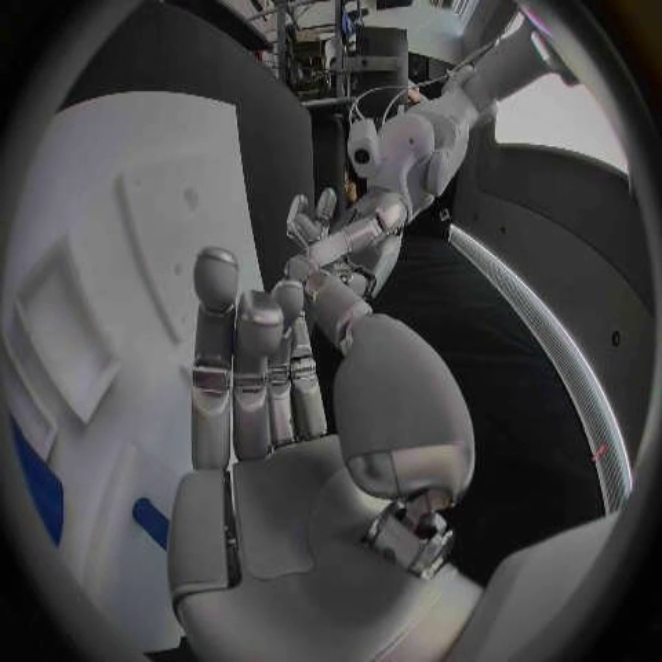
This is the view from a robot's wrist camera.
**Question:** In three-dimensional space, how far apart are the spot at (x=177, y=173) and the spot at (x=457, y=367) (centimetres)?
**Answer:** 130.6

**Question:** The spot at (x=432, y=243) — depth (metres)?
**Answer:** 2.469

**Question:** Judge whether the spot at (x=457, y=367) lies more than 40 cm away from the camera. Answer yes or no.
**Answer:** yes

